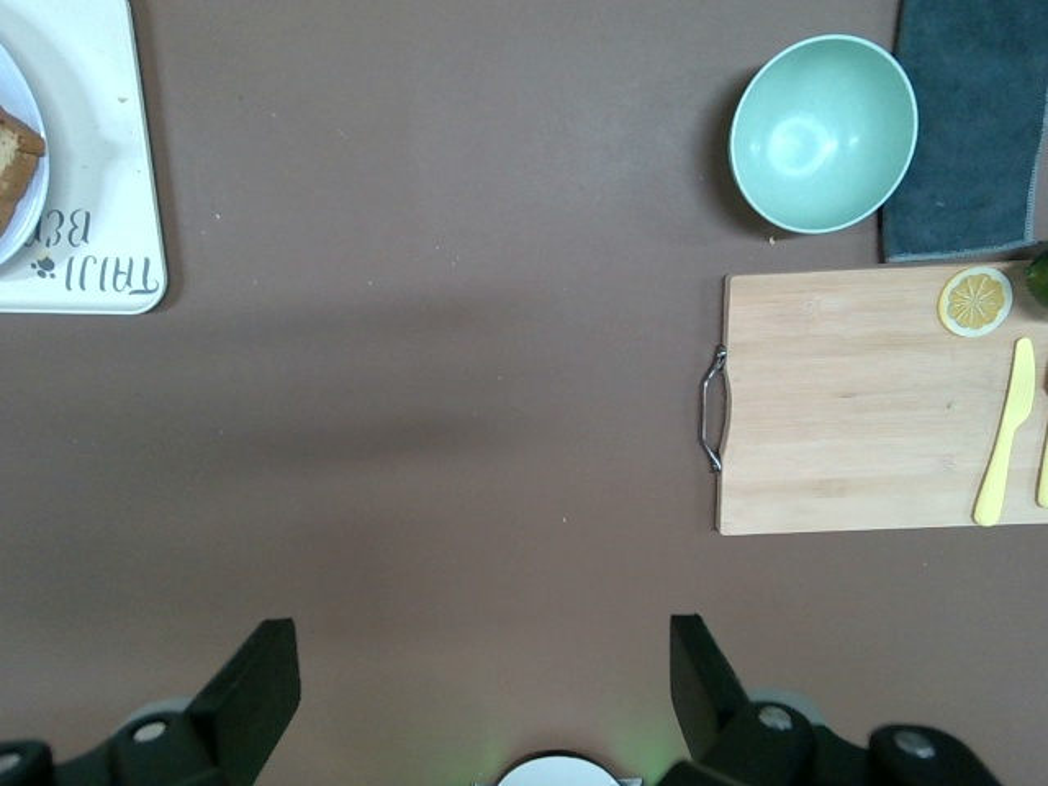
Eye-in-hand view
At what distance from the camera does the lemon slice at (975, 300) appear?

0.517 metres.

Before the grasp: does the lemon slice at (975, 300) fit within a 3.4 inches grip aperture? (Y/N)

Y.

